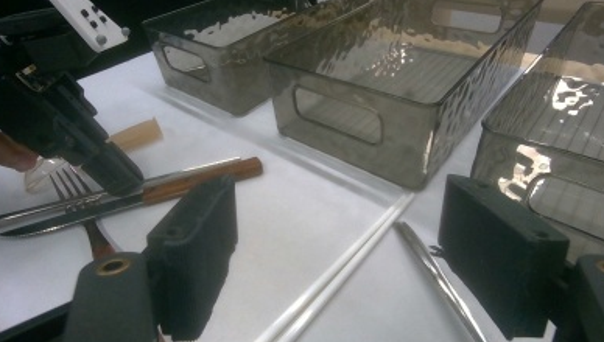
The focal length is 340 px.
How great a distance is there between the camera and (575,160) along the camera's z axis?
159mm

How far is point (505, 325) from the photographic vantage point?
75mm

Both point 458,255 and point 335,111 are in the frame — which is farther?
point 335,111

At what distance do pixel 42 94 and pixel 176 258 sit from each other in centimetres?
24.4

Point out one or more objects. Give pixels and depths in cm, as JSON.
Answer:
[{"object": "slim metal stick", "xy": [438, 279], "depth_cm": 19.9}]

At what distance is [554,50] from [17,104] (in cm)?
39.7

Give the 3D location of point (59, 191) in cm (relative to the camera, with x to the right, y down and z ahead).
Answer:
(-20.8, 1.8, 29.2)

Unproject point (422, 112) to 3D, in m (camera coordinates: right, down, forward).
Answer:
(0.075, -0.036, 0.210)

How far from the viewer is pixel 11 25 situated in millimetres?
196

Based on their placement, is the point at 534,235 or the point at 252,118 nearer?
the point at 534,235

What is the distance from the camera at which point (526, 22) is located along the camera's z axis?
31.2 centimetres

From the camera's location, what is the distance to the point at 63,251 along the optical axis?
0.809ft

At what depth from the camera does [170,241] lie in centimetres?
6.6

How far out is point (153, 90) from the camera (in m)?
0.431

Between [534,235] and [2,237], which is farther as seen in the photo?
[2,237]

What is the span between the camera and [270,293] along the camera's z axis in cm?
20.5

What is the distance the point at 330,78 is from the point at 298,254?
4.94 inches

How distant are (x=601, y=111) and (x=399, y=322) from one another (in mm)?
295
